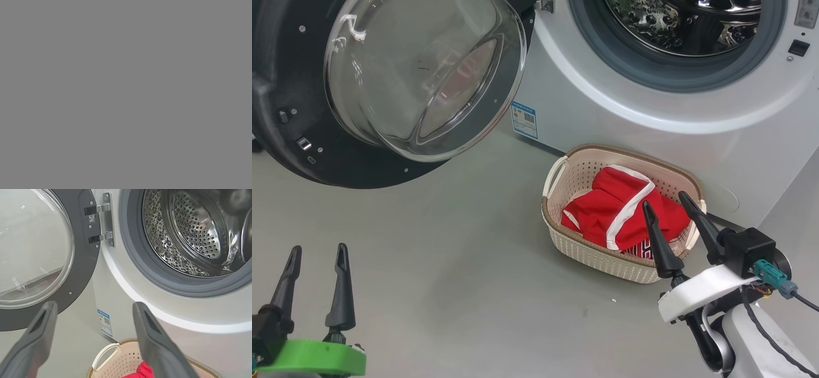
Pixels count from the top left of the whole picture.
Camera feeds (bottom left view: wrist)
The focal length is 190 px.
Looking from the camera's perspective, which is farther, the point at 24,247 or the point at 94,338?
the point at 94,338

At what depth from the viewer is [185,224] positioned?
0.677 m

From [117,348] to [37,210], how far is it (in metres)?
0.400

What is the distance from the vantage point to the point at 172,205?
67.9 centimetres

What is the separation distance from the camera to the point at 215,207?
62.2 cm

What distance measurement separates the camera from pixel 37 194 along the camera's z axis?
0.358 m

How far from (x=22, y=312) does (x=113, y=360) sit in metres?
0.275

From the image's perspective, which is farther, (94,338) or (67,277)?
(94,338)

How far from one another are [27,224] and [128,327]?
408 mm

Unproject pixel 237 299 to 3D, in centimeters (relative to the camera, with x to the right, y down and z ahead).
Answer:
(19.8, 3.0, 39.5)

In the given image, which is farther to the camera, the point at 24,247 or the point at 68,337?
the point at 68,337

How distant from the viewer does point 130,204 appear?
0.431 m

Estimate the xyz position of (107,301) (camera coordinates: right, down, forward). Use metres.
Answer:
(-0.063, 0.060, 0.629)

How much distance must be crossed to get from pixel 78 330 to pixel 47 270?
1.456 ft

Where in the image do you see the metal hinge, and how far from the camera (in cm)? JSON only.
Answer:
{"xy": [105, 219], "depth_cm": 47.2}

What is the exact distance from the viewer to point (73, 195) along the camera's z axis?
0.407 metres

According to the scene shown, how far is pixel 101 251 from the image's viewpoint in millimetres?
538

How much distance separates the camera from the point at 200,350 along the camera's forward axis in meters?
0.473
